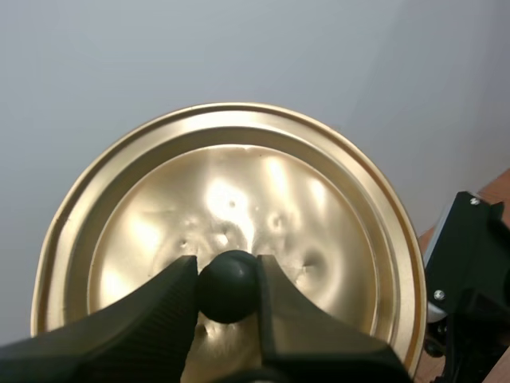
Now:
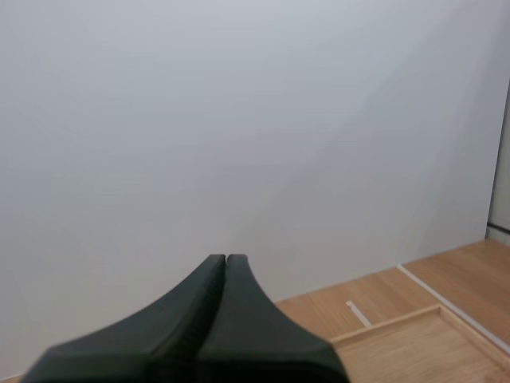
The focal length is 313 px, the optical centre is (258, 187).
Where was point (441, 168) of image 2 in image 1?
[470, 102]
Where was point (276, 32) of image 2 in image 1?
[245, 29]
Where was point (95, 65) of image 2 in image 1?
[45, 165]
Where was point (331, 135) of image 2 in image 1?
[344, 120]
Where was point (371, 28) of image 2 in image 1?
out of view
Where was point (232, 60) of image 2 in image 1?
[204, 87]
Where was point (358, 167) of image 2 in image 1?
[382, 141]
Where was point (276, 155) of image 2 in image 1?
hidden
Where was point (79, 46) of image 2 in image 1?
[14, 153]
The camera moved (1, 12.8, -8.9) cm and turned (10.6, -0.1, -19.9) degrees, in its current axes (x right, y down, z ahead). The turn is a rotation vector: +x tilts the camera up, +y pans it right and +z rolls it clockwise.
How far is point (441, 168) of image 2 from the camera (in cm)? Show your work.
Same point in image 1: (470, 102)
Lens distortion: small
Without the rotation = (470, 102) rotated by (-10.6, 0.1, 19.9) degrees = (475, 236)
Parallax in y = 236 - 168 = 68 px
Pixels from centre = 236 - 187 = 49 px
Depth = (focal length * move down - pixels from centre * move ahead) / parallax = (313 * 12.8 - 49 * (-8.9)) / 68 = (4006.4 - (-436.1)) / 68 = 4442.5 / 68 = 65.3 cm
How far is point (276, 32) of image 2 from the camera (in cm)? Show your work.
Same point in image 1: (245, 29)
Lens distortion: small
Without the rotation = (245, 29) rotated by (-10.6, 0.1, 19.9) degrees = (288, 100)
Parallax in y = 100 - 32 = 68 px
Pixels from centre = 100 - 187 = -87 px
Depth = (focal length * move down - pixels from centre * move ahead) / parallax = (313 * 12.8 - (-87) * (-8.9)) / 68 = (4006.4 - 774.3) / 68 = 3232.1 / 68 = 47.5 cm
